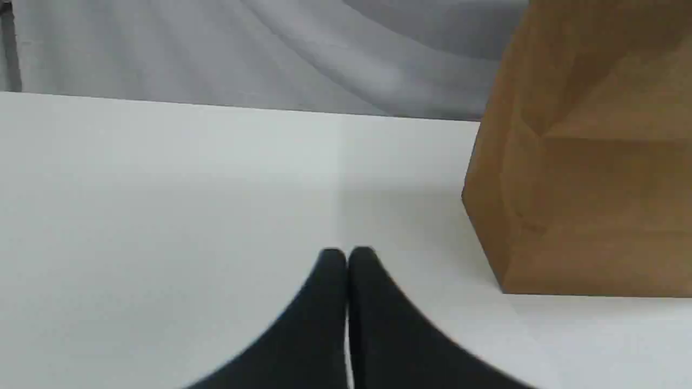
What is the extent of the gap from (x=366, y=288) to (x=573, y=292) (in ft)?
1.138

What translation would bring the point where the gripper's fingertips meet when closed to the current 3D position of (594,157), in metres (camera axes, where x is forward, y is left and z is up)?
(0.201, -0.165, 0.035)

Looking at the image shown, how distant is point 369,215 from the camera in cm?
46.3

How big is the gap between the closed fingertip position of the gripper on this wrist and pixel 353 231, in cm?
31.9

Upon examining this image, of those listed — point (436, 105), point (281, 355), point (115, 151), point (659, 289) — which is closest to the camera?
point (281, 355)

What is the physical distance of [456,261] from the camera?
413 millimetres

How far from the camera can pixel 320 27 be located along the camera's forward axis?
3.814ft

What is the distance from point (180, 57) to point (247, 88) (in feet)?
0.563

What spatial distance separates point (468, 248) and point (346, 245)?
10.8 cm

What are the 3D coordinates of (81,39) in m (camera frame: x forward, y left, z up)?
(1.145, 0.602, 0.296)

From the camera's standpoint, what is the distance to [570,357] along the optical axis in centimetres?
33.4

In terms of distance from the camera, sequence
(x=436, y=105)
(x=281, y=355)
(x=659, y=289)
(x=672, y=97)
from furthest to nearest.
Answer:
(x=436, y=105), (x=659, y=289), (x=672, y=97), (x=281, y=355)

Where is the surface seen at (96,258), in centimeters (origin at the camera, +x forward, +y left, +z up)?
(38.5, 19.1, -7.2)

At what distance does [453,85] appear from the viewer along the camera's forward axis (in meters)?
1.241

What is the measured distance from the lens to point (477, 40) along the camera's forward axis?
46.48 inches

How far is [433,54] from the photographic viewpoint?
119.7cm

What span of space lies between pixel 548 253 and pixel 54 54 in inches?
47.08

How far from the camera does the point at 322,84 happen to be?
123.1cm

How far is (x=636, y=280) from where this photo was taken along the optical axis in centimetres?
37.1

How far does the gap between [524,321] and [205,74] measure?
3.355ft

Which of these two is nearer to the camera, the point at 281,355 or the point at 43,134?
the point at 281,355

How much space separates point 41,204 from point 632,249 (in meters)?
0.484

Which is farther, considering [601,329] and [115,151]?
[115,151]

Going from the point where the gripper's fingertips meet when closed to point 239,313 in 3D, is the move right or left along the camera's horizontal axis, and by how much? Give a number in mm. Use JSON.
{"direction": "left", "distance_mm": 73}

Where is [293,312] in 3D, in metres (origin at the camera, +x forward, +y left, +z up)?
(0.085, 0.008, -0.026)

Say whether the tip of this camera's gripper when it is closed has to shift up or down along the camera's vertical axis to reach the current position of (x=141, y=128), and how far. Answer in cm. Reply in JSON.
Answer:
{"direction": "up", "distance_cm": 7.4}

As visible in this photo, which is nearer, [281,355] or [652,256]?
[281,355]
